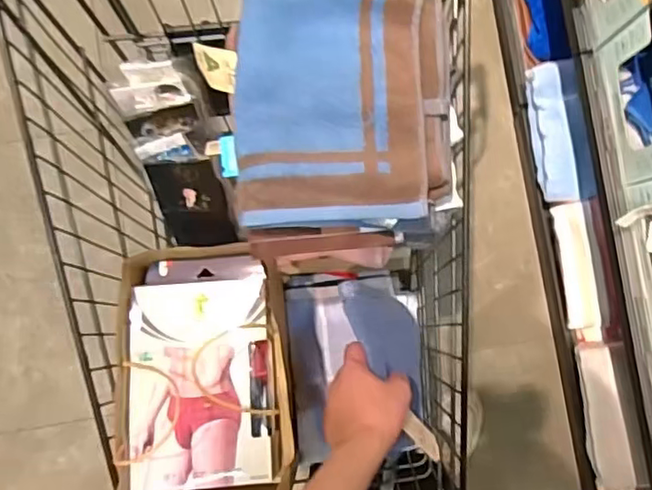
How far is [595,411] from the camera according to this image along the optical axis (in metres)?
1.001

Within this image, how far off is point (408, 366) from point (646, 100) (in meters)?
0.467

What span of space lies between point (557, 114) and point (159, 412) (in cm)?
80.7

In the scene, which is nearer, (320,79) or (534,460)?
(320,79)

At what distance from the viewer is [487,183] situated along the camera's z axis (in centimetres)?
126.0

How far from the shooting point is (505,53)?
1221 mm

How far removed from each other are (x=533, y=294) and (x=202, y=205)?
2.634 ft

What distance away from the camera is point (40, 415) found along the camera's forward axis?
4.395ft

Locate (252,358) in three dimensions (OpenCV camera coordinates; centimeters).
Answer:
(-7.1, 11.0, 60.2)

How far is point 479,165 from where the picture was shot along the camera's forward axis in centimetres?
126.1

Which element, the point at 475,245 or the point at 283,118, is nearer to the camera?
the point at 283,118

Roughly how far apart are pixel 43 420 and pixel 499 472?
0.966 metres

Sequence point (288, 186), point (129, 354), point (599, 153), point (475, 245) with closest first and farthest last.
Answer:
1. point (288, 186)
2. point (129, 354)
3. point (599, 153)
4. point (475, 245)

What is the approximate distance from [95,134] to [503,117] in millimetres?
876

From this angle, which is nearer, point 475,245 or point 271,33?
point 271,33

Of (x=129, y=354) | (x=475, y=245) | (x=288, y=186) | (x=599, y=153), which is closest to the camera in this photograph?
(x=288, y=186)

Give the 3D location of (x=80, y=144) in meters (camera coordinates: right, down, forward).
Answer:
(-0.255, -0.105, 0.644)

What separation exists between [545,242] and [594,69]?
1.369 ft

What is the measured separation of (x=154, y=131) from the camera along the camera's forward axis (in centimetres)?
71.6

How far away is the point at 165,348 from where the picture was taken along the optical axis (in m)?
0.601

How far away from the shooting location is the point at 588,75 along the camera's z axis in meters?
0.837

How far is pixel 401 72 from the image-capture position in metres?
0.499

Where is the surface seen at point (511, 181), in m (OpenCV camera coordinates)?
(0.401, -0.137, 1.266)
